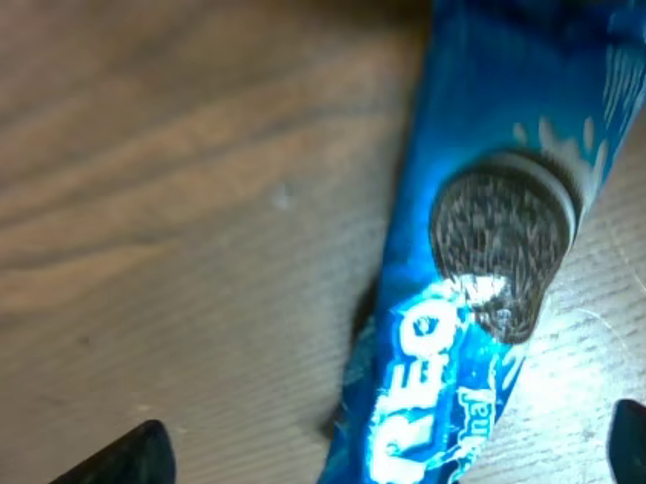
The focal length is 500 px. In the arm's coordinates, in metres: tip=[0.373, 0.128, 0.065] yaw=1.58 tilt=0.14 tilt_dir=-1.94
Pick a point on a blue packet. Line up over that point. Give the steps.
Blue packet: at (544, 68)
Going straight down, the gripper lands at: (395, 360)
Offset right in the picture ≈ 0.030 m
Offset up in the picture ≈ 0.070 m
Picture right, in the arm's axes = (cos(yaw), sin(yaw)) = (cos(1.58), sin(1.58)) = (-0.009, 1.000)
Picture up, in the arm's axes = (-sin(yaw), cos(yaw)) = (-1.000, -0.009)
Move = offset right × picture right + offset up × picture up = 0.030 × (-0.009, 1.000) + 0.070 × (-1.000, -0.009) = (-0.070, 0.029) m
Target = tip + move = (0.373, 0.128) + (-0.070, 0.029) = (0.303, 0.157) m
Distance to move = √((-0.070)² + 0.029²) = 0.076 m
Lined up before the move (within 0.02 m)? 0.076 ≥ 0.02, so no
